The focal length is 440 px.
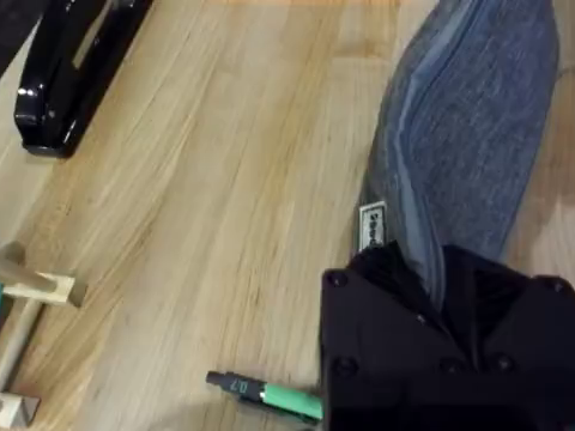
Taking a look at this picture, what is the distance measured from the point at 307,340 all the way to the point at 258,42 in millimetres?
243

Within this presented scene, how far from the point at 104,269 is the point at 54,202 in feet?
0.228

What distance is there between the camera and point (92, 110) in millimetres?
345

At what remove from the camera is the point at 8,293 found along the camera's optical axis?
27.0 centimetres

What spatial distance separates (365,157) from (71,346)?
0.719 feet

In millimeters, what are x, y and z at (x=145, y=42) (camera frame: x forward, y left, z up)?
(376, 119, 146)

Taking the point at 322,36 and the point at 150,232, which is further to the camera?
the point at 322,36

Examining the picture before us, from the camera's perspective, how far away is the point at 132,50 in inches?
14.70

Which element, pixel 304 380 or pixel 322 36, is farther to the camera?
pixel 322 36

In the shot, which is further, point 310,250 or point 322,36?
point 322,36

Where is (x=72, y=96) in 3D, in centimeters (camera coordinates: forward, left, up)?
(33.0, 15.7, 8.7)

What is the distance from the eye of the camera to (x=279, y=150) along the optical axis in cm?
30.9

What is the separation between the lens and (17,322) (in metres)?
0.270

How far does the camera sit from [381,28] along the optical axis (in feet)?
1.148

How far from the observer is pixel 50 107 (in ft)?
1.025

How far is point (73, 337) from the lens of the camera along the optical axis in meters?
0.268

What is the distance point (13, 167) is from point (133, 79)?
0.361ft

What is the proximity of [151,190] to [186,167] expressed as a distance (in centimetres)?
2.9

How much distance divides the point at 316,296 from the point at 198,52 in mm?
228

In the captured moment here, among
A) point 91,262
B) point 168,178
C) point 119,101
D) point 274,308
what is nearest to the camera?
point 274,308

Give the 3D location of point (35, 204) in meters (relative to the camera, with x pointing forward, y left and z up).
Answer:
(0.316, 0.176, 0.008)

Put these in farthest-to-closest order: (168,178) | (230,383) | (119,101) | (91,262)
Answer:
(119,101) → (168,178) → (91,262) → (230,383)

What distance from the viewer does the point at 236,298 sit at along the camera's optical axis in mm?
265
